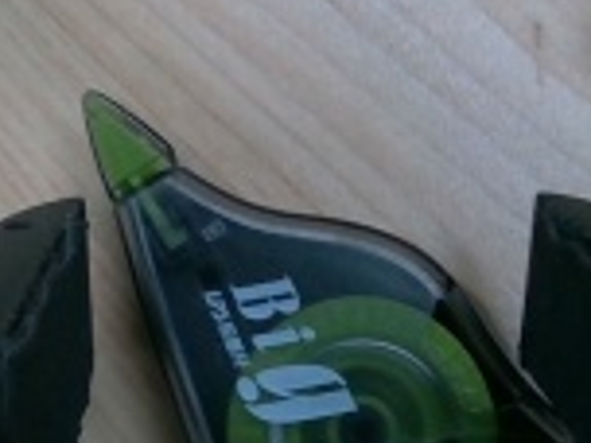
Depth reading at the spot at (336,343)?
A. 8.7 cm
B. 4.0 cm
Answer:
A
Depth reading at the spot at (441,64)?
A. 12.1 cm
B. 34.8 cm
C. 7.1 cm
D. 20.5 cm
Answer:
A
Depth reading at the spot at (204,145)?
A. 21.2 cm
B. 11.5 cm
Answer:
B
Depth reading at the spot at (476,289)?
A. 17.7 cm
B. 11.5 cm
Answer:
B
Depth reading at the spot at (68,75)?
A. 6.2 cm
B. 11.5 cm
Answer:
B
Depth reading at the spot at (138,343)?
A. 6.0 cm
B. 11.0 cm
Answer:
B
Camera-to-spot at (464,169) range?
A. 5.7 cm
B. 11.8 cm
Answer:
B
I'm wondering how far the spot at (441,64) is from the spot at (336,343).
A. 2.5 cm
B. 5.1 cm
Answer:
B
